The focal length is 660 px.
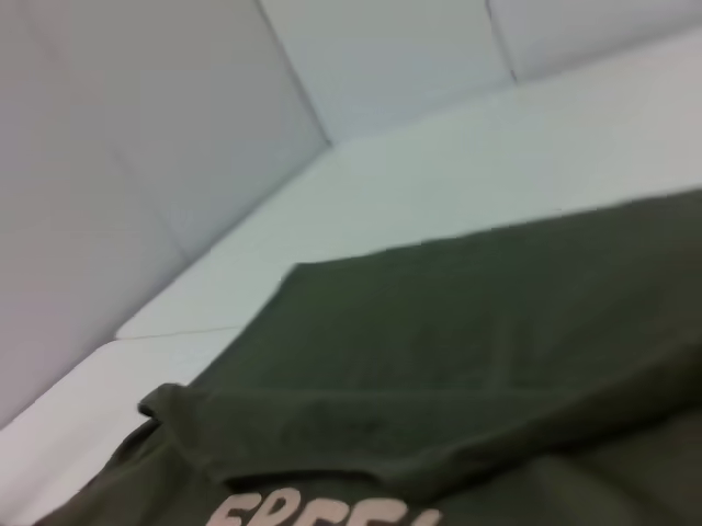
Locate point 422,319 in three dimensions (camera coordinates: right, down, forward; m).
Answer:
(0.053, 0.044, 0.534)

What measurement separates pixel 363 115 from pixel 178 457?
84.9 centimetres

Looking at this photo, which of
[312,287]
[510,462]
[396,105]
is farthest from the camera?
[396,105]

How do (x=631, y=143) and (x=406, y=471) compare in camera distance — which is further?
(x=631, y=143)

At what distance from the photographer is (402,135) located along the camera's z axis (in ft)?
3.64

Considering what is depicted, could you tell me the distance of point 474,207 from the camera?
2.228 feet

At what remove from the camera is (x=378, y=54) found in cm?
115.1

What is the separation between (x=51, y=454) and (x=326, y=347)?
344mm

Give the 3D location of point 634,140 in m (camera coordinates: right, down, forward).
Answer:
(0.260, -0.116, 0.630)

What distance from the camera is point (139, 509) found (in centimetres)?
50.1

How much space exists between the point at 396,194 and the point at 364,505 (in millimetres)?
525

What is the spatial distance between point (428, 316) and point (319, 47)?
81.4cm

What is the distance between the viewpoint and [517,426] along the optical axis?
1.078 feet

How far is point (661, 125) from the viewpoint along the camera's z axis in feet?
2.07

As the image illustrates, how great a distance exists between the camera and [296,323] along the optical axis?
0.65m

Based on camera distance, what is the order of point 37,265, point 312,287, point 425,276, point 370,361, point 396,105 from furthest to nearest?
1. point 396,105
2. point 37,265
3. point 312,287
4. point 425,276
5. point 370,361

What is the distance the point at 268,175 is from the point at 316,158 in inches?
4.75

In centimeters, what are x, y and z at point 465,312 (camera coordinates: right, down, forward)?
(8.3, 3.7, 50.8)

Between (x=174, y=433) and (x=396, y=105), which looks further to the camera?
(x=396, y=105)

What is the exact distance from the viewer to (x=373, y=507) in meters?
0.37

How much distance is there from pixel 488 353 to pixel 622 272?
4.19 inches

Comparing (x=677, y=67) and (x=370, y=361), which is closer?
(x=370, y=361)

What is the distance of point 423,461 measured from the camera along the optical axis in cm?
36.1
